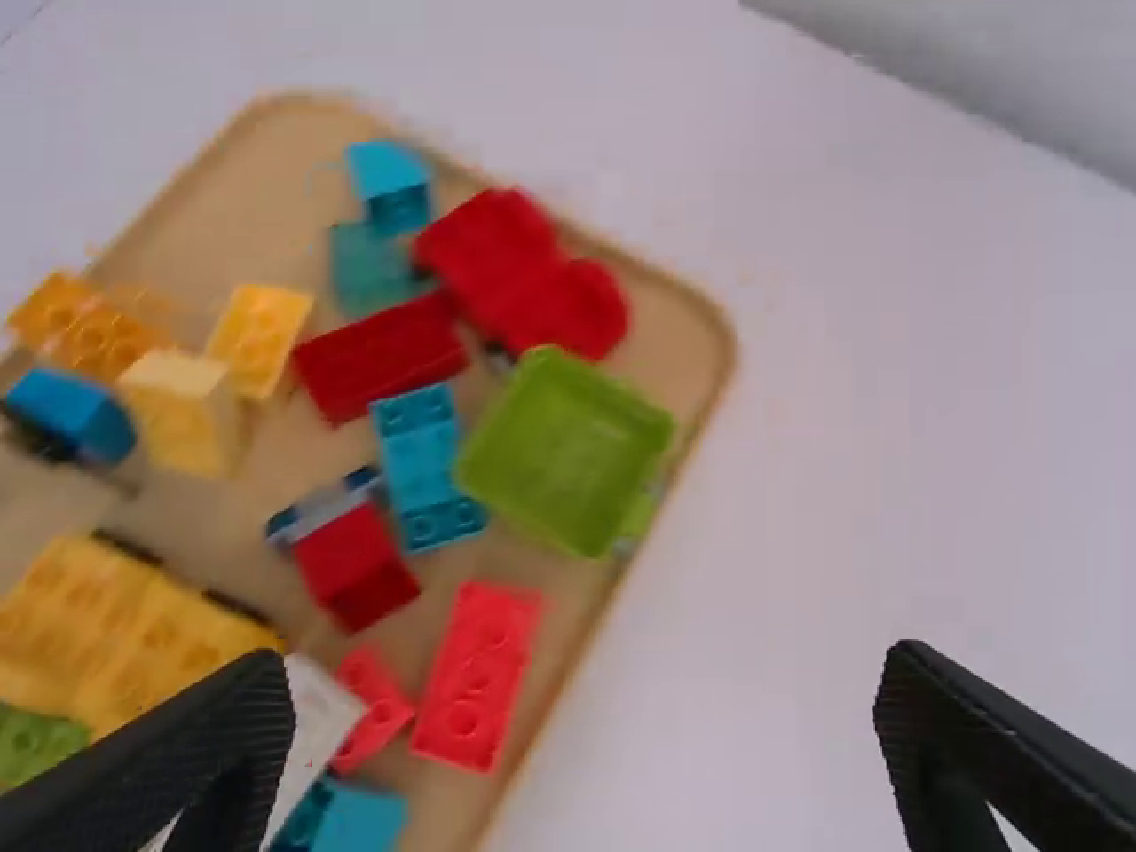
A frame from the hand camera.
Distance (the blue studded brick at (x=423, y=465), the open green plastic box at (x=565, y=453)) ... 57 millimeters
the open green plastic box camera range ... 276 millimeters
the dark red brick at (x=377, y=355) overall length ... 66 millimeters
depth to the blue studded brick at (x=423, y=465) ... 277 millimeters
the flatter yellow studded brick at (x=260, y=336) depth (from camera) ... 292 millimeters
